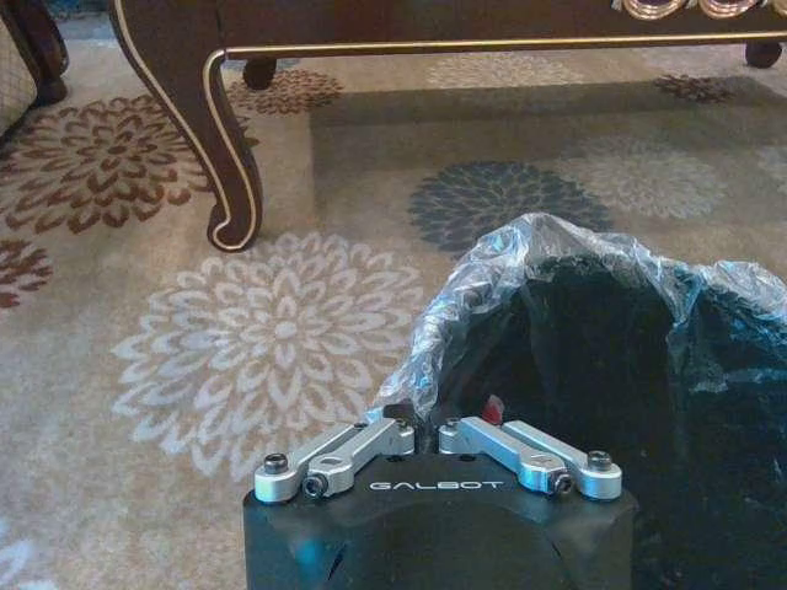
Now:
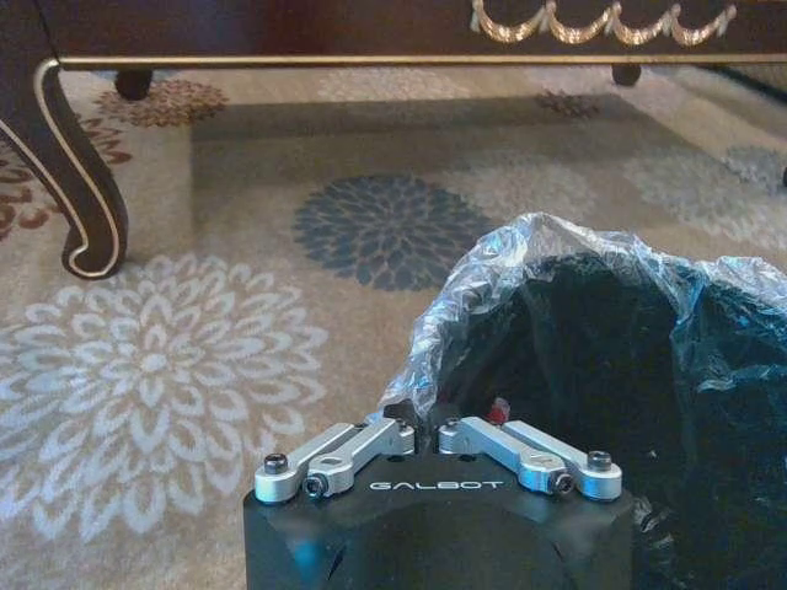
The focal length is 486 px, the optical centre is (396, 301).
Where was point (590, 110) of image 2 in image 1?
[719, 94]
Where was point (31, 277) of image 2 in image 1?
[179, 247]
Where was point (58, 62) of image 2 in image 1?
[225, 52]
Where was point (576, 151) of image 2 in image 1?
[702, 139]
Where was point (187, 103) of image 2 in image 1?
[305, 92]
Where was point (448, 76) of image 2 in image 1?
[560, 62]
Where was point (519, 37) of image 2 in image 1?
[666, 13]
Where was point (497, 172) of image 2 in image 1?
[614, 160]
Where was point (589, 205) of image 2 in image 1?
[718, 196]
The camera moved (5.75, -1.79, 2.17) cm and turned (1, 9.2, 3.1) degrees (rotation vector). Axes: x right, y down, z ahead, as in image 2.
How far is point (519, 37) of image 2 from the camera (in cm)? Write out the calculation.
In image 1: (666, 13)
Lens distortion: small
Without the rotation = (666, 13) rotated by (-1, -9.2, -3.1) degrees = (555, 32)
Disparity in x = 555 − 519 = 36 px
Pixels from centre = 555 − 396 = 159 px
Depth = (focal length × move right − pixels from centre × move ahead) ÷ disparity = (486 × 5.75 − 159 × 2.17) ÷ 36 = (2794.5 − 345.03) ÷ 36 = 2449.47 ÷ 36 = 68.0 cm
